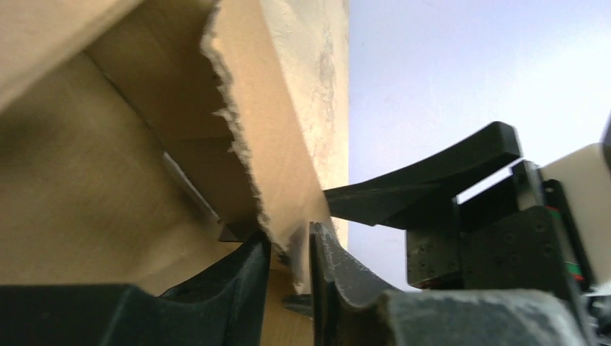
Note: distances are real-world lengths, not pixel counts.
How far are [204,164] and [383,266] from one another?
536 mm

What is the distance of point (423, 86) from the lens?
1.872 ft

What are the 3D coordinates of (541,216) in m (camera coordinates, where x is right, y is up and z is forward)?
(0.096, -0.017, 0.128)

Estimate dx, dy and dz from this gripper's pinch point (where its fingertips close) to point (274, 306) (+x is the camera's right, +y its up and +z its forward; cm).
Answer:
(-1.2, -4.8, 2.3)

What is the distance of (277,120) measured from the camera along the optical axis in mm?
120

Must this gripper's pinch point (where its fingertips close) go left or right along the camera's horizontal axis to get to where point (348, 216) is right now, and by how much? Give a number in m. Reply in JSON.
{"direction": "right", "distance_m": 0.033}

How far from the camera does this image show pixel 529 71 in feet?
1.700

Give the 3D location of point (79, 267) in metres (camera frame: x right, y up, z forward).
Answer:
(-0.081, -0.032, 0.108)

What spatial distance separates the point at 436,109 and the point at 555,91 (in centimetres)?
18.7

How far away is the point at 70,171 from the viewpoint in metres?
0.104

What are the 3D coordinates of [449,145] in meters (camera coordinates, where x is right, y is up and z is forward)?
(0.252, 0.055, 0.559)

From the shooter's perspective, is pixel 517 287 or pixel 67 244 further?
pixel 517 287

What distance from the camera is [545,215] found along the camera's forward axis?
4.97 inches

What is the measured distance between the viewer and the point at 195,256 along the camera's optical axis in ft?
0.547

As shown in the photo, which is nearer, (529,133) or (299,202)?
(299,202)

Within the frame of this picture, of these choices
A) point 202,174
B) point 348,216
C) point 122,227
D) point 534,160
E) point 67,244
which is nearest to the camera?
point 67,244

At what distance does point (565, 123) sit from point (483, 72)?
15.4 cm

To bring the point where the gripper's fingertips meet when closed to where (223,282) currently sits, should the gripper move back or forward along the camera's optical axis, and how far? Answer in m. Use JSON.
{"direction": "back", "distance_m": 0.071}

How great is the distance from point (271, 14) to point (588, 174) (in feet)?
0.765

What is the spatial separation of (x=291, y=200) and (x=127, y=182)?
6.8cm

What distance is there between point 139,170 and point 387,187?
4.94 inches

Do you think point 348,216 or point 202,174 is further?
point 348,216

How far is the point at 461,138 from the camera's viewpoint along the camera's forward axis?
1.813 feet

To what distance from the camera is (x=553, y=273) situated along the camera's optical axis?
0.115 metres

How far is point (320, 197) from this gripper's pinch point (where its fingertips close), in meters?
0.035

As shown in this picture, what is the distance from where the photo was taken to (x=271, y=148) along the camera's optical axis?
11.6 centimetres

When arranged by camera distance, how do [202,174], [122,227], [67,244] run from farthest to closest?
[202,174] > [122,227] > [67,244]
